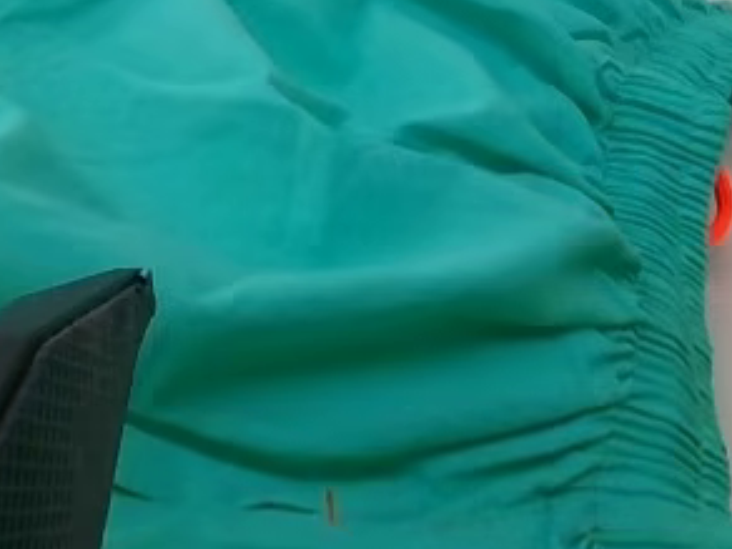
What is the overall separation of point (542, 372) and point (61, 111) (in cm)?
11.6

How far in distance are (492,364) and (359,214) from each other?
0.041 m

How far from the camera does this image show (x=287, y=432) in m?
0.164

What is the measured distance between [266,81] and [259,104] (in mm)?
13

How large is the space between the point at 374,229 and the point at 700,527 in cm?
8.0

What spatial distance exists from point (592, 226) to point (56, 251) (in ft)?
0.338

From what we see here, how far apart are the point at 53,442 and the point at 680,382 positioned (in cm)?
14.3

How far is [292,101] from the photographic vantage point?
21.7cm

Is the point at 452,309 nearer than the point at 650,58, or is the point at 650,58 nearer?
the point at 452,309

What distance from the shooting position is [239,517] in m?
0.156

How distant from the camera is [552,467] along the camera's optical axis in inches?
6.75

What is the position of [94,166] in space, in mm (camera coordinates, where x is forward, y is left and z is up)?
(200, 55, 22)

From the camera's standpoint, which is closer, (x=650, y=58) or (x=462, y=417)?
(x=462, y=417)

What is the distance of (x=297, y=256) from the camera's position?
19.1cm

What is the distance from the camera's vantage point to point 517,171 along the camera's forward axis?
0.220 meters

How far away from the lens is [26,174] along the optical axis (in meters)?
0.177

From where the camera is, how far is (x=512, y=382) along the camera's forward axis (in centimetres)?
17.8

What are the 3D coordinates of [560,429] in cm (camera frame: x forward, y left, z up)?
(17.6, -3.4, -2.7)

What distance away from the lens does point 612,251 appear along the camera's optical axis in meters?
0.201

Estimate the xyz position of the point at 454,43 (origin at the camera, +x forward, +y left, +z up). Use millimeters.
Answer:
(247, -23, 58)
